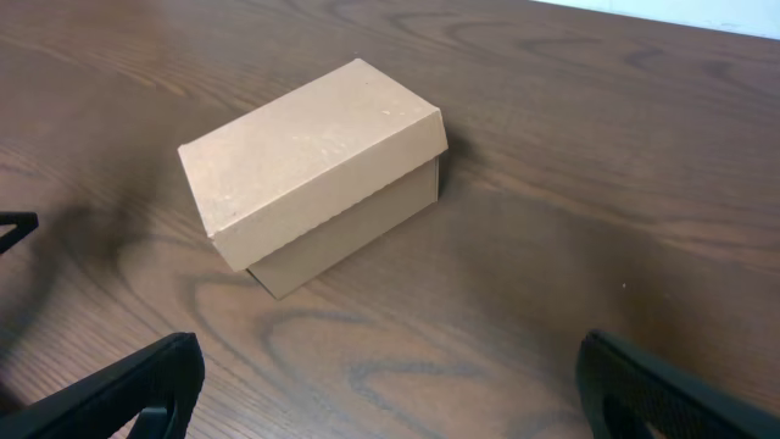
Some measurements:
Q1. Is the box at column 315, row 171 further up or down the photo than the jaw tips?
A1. Up.

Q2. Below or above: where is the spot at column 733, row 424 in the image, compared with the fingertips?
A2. Below.

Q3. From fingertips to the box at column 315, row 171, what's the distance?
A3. 0.214 m.

